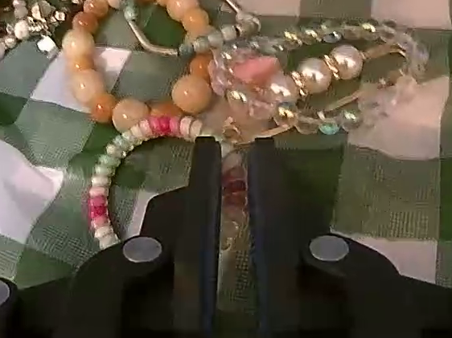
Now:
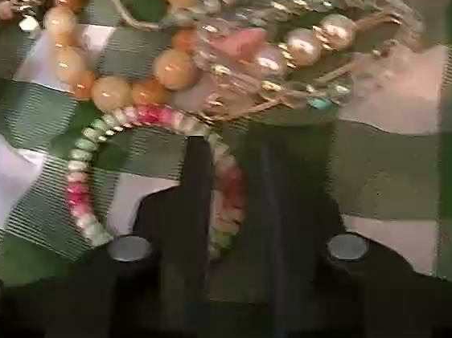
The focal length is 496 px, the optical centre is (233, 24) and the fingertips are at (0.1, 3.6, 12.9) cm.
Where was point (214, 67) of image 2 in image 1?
[230, 92]
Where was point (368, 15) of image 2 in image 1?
[375, 46]
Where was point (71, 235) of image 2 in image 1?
[89, 247]
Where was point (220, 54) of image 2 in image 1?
[235, 80]
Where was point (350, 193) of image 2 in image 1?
[356, 213]
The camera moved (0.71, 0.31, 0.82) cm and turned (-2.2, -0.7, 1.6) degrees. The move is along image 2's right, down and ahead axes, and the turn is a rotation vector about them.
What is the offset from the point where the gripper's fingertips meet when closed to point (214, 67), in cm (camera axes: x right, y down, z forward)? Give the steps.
In image 1: (230, 92)
Lens distortion: small
Corrected for the turn = (230, 92) rotated by (2.2, 0.7, -1.6) degrees = (238, 73)
Parallax in x = 238 − 214 = 24 px
Pixels from centre = 238 − 233 = 5 px
Depth = (focal length × move right − pixels from centre × move ahead) ÷ parallax = (496 × 0.71 − 5 × 0.82) ÷ 24 = (352.16 − 4.1) ÷ 24 = 348.06 ÷ 24 = 14.5 cm
Right of the camera = (x − centre x) × depth ÷ focal length = (214 − 233) × 14.5 ÷ 496 = -0.6 cm
Down from the camera = (y − centre y) × depth ÷ focal length = (67 − 24) × 14.5 ÷ 496 = 1.3 cm
From the fingertips = (right, down, depth) − fingertips = (-0.6, 1.3, 14.5) − (0.1, 3.6, 12.9) = (-0.7, -2.3, 1.6) cm
Is that point where the fingertips would close? no
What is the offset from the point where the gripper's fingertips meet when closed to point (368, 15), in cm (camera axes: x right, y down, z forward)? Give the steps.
In image 1: (375, 46)
Lens distortion: small
Corrected for the turn = (375, 46) rotated by (2.2, 0.7, -1.6) degrees = (382, 23)
Parallax in x = 382 − 368 = 14 px
Pixels from centre = 382 − 233 = 149 px
Depth = (focal length × move right − pixels from centre × move ahead) ÷ parallax = (496 × 0.71 − 149 × 0.82) ÷ 14 = (352.16 − 122.18) ÷ 14 = 229.98 ÷ 14 = 16.4 cm
Right of the camera = (x − centre x) × depth ÷ focal length = (368 − 233) × 16.4 ÷ 496 = 4.5 cm
Down from the camera = (y − centre y) × depth ÷ focal length = (15 − 24) × 16.4 ÷ 496 = -0.3 cm
From the fingertips = (right, down, depth) − fingertips = (4.5, -0.3, 16.4) − (0.1, 3.6, 12.9) = (4.4, -3.9, 3.5) cm
Is that point where the fingertips would close? no
